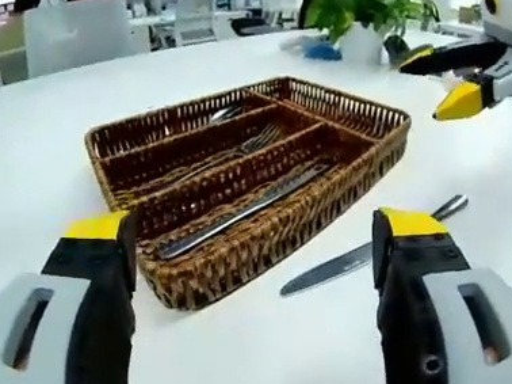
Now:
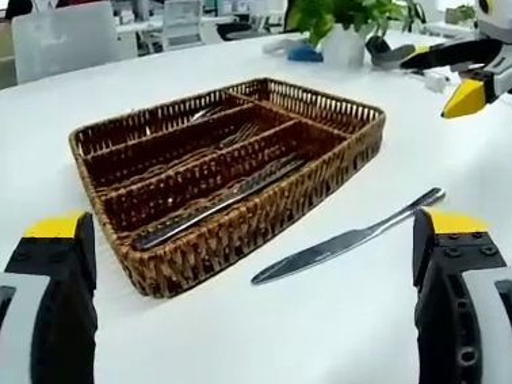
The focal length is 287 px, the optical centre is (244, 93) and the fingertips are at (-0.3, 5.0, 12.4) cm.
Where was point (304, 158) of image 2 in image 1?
[329, 162]
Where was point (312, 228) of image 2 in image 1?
[340, 236]
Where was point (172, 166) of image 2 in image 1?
[196, 170]
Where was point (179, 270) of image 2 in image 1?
[206, 282]
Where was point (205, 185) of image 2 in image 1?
[229, 190]
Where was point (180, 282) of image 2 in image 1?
[207, 295]
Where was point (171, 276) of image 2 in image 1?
[198, 288]
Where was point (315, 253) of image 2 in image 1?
[344, 262]
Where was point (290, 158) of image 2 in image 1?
[314, 161]
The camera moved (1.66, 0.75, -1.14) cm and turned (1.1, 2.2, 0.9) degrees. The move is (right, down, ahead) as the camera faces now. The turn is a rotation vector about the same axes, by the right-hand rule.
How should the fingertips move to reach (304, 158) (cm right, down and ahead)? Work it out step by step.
In image 1: (329, 162)
Lens distortion: too large to triangulate
Depth by eye ≈ 33.8 cm
Right of the camera ≈ 7.3 cm
Down from the camera ≈ 7.8 cm
Offset = (right, down, depth) - fingertips = (7.3, 7.8, 33.8) - (-0.3, 5.0, 12.4) = (7.6, 2.8, 21.4) cm
Would the fingertips close on that exact spot? no
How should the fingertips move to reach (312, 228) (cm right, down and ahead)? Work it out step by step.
In image 1: (340, 236)
Lens distortion: too large to triangulate
Depth by eye ≈ 23.5 cm
Right of the camera ≈ 6.2 cm
Down from the camera ≈ 12.2 cm
Offset = (right, down, depth) - fingertips = (6.2, 12.2, 23.5) - (-0.3, 5.0, 12.4) = (6.5, 7.2, 11.1) cm
Would the fingertips close on that exact spot? no
